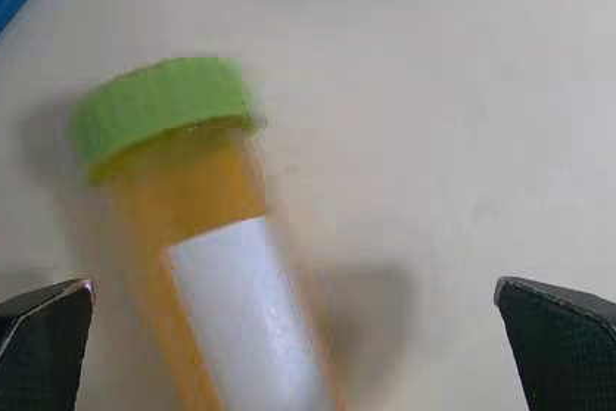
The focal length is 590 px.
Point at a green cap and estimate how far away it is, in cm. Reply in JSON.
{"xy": [155, 99], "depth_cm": 10.4}
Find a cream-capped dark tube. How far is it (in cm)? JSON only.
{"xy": [161, 136], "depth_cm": 10.4}
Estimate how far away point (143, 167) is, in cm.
10.7
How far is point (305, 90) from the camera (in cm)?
12.5
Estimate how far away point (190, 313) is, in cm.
10.2
